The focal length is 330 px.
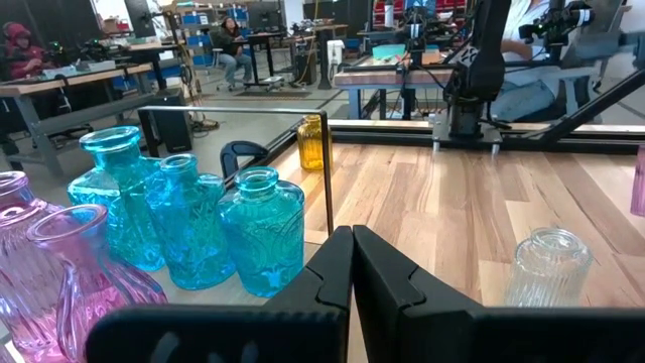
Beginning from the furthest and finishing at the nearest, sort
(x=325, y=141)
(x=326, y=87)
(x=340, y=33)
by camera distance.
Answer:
(x=326, y=87)
(x=340, y=33)
(x=325, y=141)

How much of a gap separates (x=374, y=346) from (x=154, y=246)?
26.4cm

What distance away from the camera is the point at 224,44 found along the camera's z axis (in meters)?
5.01

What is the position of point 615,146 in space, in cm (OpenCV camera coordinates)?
(50.6, -6.6, 56.2)

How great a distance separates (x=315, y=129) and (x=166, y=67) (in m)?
4.56

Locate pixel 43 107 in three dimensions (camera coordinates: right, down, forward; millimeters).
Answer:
(-2646, -726, 3045)

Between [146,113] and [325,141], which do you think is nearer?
[325,141]

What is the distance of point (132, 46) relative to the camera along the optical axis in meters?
3.57

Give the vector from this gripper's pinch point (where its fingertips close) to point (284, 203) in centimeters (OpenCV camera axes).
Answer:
(-4.0, -0.5, 13.4)

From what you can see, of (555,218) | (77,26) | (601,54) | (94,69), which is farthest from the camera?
(77,26)

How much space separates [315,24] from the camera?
16.149ft

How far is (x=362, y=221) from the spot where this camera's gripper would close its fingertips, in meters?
0.34

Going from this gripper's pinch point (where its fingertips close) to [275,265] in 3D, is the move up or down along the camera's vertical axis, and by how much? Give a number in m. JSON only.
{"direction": "down", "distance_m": 0.043}

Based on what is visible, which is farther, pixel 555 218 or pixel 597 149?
pixel 597 149

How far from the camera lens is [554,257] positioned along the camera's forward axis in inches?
9.55

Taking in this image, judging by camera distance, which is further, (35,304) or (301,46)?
(301,46)

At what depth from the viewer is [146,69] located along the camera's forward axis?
11.397 feet

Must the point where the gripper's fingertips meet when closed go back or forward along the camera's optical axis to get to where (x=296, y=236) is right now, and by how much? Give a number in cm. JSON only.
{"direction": "forward", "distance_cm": 14.5}

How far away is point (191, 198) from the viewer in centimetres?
24.8

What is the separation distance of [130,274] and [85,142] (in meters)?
0.12

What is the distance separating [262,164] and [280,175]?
59 millimetres

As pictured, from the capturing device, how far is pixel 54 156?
302.7cm

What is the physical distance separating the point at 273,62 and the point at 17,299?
5.96 m

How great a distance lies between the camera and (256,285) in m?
0.26

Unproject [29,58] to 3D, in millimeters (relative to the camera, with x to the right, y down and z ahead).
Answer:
(-2851, -1212, 3129)

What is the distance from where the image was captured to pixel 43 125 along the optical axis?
2907 mm

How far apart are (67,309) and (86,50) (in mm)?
4037
